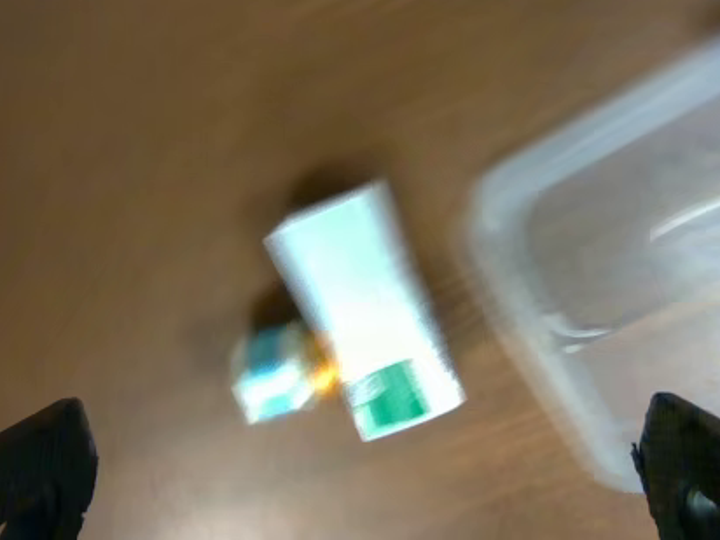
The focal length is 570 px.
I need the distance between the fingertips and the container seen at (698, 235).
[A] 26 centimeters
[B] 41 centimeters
[A]
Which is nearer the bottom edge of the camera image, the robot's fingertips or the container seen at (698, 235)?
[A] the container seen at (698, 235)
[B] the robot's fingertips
[B]
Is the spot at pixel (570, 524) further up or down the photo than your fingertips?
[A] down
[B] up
[A]
